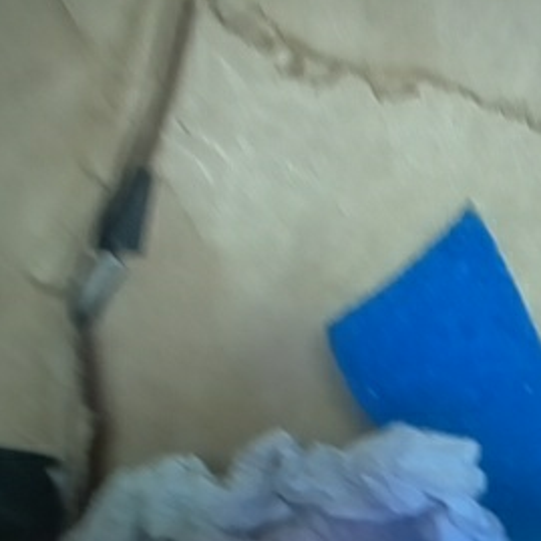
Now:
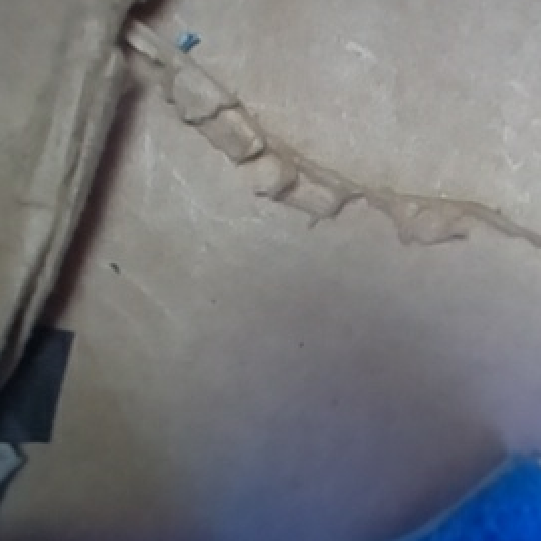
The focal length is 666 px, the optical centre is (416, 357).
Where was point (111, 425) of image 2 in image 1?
[188, 235]
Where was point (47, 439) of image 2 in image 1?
[142, 254]
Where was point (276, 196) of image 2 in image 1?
[290, 72]
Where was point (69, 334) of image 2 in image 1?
[154, 176]
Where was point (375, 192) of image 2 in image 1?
[356, 66]
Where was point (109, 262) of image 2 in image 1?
[180, 124]
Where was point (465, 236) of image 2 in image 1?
[417, 91]
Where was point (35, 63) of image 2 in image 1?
out of view
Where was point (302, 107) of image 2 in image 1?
[303, 13]
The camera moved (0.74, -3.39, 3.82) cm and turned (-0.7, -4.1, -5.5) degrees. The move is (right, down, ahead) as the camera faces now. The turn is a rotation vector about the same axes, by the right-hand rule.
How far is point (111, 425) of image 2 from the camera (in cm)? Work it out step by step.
In image 1: (188, 235)
Lens distortion: small
With the camera's turn undone = (188, 235) rotated by (0.7, 4.1, 5.5) degrees = (252, 211)
Parallax in y = 211 - 425 = -214 px
Pixels from centre = 211 - 357 = -146 px
Depth = (focal length · move down - pixels from centre · move ahead) / parallax = (666 · (-3.39) - (-146) · 3.82) / (-214) = (-2257.74 - (-557.72)) / (-214) = -1700.02 / (-214) = 7.9 cm
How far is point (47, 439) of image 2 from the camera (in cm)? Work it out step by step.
In image 1: (142, 254)
Lens distortion: too large to triangulate
Depth ≈ 7.8 cm
